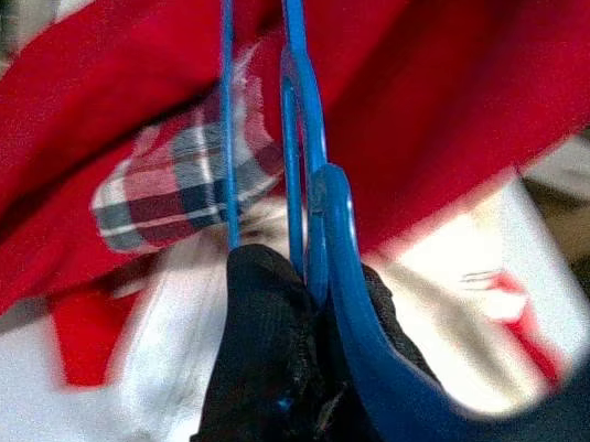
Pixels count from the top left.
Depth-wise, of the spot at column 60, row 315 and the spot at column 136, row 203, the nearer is the spot at column 136, row 203.
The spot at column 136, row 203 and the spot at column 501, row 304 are 347 millimeters apart.
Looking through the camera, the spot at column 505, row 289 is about 445 millimeters away.
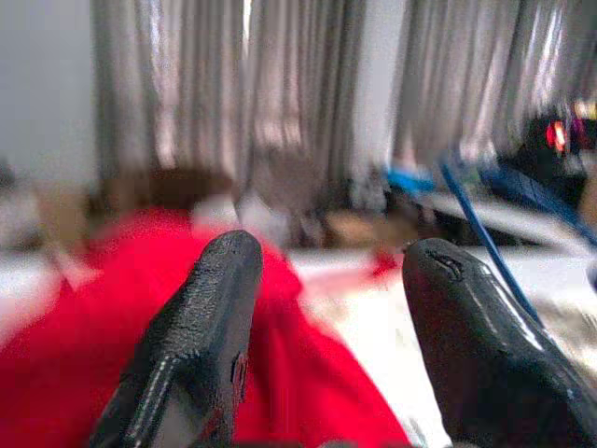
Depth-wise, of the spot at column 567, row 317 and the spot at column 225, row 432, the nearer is the spot at column 225, row 432.
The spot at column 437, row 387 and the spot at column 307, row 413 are 185 millimeters apart.
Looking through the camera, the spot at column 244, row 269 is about 81 millimeters away.
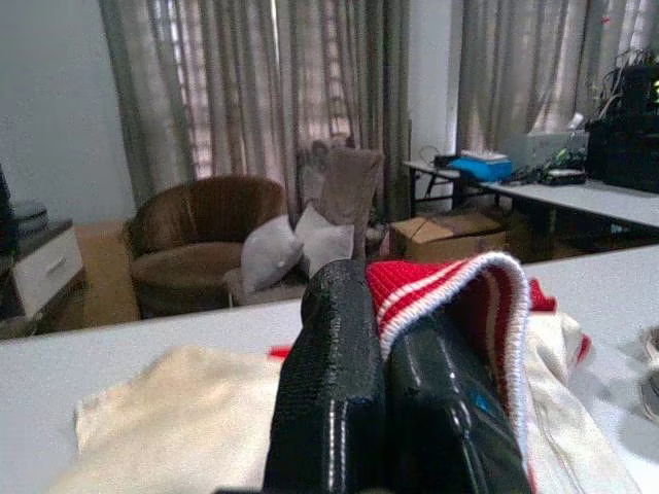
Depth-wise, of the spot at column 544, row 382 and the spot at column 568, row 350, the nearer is the spot at column 544, row 382.
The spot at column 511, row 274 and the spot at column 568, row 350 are 416 millimeters apart.
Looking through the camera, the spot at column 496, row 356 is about 68 millimeters away.
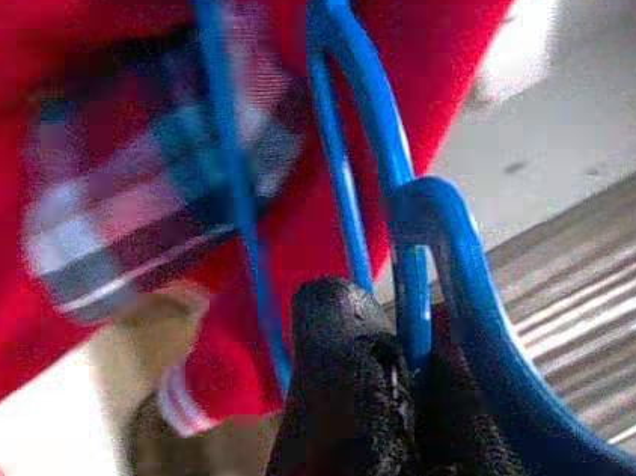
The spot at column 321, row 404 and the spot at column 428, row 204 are 25 millimeters apart.
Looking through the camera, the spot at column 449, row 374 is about 74 millimeters away.
